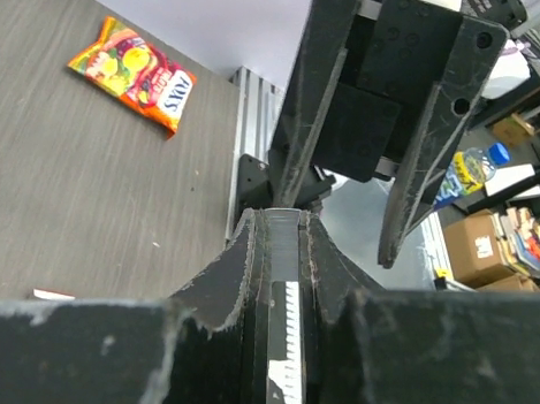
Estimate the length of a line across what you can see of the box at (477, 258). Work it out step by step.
Actual size ~ 35.6 cm
Endpoints: (462, 219), (487, 283)
Apparent size = sqrt((487 - 462)**2 + (283 - 219)**2) = 69 px
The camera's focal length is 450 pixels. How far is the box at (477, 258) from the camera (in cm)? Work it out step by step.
Depth = focal length * actual size / apparent size = 450 * 35.6 / 69 = 232.2 cm
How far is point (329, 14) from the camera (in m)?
0.212
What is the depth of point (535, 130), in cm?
333.0
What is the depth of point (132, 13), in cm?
74.3
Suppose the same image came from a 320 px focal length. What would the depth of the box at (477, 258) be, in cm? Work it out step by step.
Depth = focal length * actual size / apparent size = 320 * 35.6 / 69 = 165.1 cm
